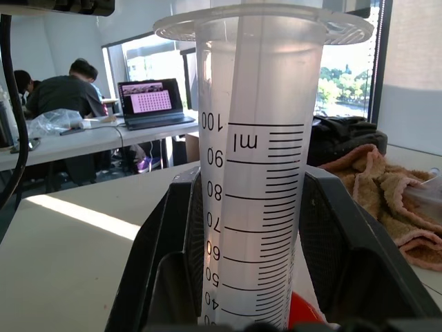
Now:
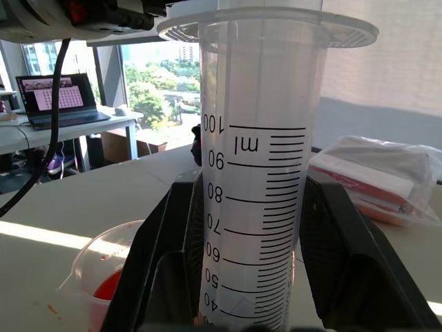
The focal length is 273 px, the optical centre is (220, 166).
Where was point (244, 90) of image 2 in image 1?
moved
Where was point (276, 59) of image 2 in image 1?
moved
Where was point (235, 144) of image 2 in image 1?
moved
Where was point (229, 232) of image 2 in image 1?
moved
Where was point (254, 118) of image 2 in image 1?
moved
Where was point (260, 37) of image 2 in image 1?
moved
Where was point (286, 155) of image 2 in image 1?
moved
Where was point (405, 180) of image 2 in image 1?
out of view
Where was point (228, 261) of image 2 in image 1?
moved
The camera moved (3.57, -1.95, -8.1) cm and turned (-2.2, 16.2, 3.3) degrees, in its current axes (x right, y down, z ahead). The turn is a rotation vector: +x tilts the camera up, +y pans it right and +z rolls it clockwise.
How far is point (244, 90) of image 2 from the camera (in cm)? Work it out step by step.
Match in image 1: it moved, so can't triangulate
Depth by eye ≈ 6.9 cm
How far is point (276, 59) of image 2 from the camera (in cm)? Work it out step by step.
Match in image 1: it moved, so can't triangulate
Depth by eye ≈ 6.7 cm
